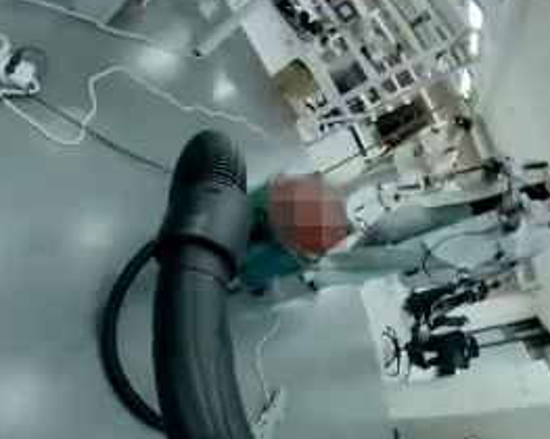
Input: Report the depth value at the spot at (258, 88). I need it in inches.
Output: 100.4
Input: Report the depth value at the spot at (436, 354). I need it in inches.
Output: 146.0
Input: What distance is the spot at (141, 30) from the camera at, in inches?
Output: 59.7
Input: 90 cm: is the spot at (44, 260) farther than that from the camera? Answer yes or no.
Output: No.
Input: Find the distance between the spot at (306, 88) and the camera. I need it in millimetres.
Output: 3089
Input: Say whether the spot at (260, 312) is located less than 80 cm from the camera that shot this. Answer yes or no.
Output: No.
